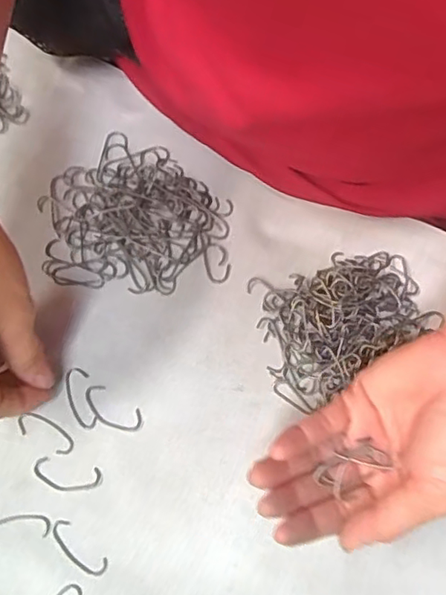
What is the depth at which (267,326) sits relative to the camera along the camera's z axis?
1.131ft

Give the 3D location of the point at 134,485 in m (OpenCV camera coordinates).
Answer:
(-0.050, 0.107, 0.315)

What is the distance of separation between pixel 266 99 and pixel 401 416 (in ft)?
0.54

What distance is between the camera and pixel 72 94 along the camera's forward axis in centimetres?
39.9

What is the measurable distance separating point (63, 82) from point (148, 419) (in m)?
0.24

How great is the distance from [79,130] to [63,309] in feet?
0.42

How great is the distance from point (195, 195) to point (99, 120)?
0.292 ft

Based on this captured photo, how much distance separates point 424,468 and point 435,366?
0.152 ft

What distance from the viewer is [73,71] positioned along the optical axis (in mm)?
402

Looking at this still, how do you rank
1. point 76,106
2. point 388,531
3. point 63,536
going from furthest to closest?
point 76,106, point 63,536, point 388,531

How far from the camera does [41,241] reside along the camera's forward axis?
1.200ft

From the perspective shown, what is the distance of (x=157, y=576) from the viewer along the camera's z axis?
299 millimetres

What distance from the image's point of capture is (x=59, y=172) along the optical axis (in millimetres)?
380

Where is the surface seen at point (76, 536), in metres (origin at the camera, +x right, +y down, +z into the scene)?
(-0.081, 0.133, 0.305)

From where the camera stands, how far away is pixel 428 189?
34.1 cm

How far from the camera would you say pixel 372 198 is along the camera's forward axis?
13.87 inches

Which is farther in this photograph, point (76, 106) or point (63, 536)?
point (76, 106)

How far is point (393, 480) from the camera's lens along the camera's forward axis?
0.27 m

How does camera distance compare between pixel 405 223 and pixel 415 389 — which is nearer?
pixel 415 389

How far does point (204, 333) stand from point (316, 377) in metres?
0.07

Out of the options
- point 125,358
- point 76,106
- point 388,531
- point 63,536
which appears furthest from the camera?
point 76,106

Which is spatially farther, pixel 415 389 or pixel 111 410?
pixel 111 410

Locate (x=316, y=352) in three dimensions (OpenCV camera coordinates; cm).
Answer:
(5.6, 3.3, 33.4)
